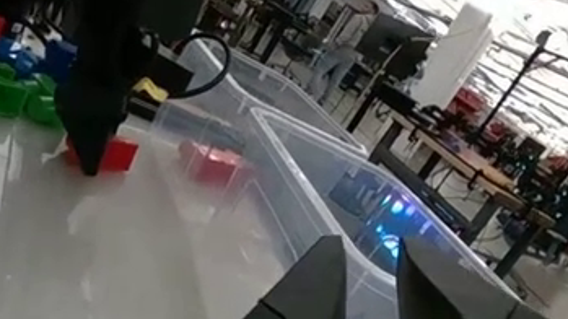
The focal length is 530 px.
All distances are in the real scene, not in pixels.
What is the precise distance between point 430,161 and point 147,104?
3138mm

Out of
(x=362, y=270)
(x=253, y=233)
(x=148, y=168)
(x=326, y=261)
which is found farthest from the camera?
(x=148, y=168)

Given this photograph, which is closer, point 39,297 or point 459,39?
point 39,297

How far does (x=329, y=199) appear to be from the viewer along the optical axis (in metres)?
0.541

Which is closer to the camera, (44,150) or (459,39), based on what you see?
(44,150)

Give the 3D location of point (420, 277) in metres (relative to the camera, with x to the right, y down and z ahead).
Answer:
(0.022, 0.019, 0.083)

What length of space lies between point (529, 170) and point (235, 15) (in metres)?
3.322

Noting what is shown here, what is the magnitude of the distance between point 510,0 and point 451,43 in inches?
78.08

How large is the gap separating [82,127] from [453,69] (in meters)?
3.833

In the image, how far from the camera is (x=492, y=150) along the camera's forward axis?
375.5 centimetres

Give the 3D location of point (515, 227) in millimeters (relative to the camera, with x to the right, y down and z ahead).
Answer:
(1600, 467, 3561)

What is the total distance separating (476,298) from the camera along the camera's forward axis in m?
0.074

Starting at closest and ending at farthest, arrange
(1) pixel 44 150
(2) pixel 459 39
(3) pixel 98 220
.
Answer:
1. (3) pixel 98 220
2. (1) pixel 44 150
3. (2) pixel 459 39

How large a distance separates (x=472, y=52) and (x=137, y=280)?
393.3 centimetres

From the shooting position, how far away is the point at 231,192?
47.9 cm

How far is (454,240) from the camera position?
17.89 inches

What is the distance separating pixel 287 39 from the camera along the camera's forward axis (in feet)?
18.122

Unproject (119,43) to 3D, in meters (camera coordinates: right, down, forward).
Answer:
(-0.142, -0.100, 0.470)

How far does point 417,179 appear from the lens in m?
3.543

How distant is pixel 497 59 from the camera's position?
17.346 ft

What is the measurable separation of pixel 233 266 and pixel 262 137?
170mm

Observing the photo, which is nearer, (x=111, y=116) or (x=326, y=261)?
(x=326, y=261)

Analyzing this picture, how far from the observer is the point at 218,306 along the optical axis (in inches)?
17.94
